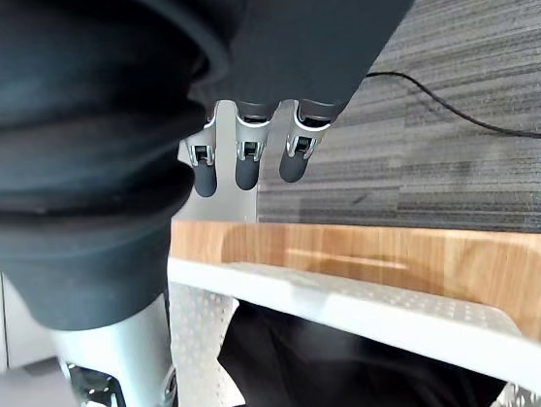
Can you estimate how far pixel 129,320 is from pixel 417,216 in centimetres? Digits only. 60.7
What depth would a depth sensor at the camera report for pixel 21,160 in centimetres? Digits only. 3.9
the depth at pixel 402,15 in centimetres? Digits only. 6.3
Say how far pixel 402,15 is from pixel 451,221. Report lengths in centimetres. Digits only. 57.5
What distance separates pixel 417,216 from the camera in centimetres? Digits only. 58.3
